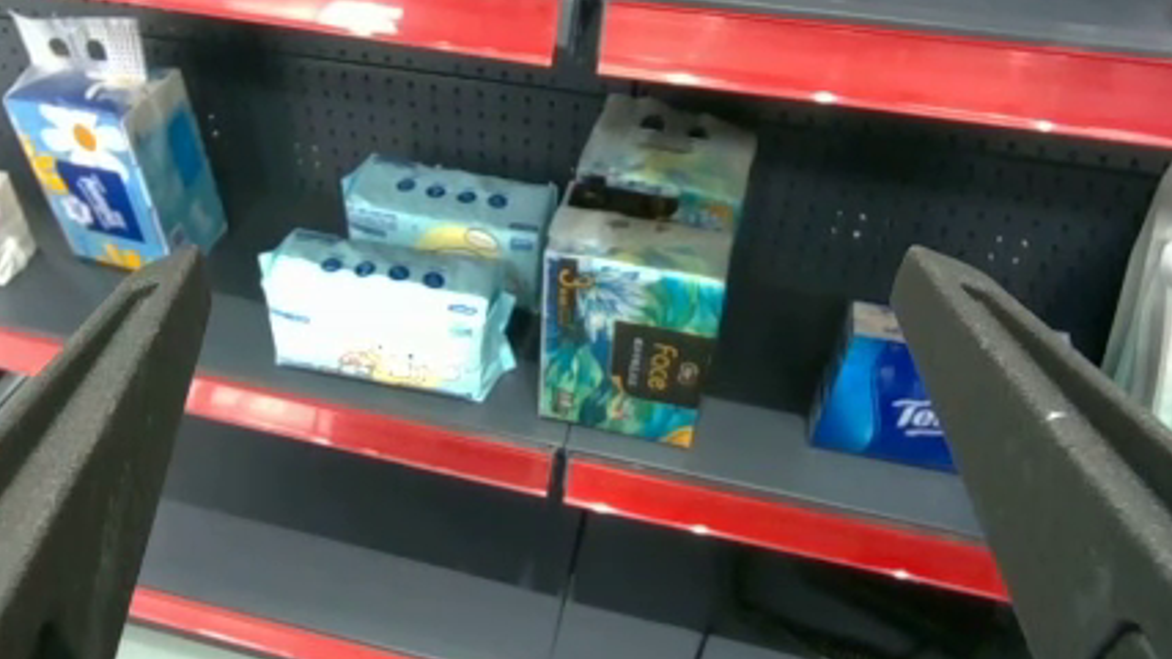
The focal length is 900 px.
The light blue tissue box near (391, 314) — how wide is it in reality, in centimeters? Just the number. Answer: 11.4
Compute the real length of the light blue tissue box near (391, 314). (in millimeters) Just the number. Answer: 198
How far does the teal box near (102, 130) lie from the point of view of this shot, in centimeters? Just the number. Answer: 76.6
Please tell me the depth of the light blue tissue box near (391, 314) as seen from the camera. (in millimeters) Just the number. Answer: 728
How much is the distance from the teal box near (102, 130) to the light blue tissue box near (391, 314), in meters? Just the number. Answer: 0.298
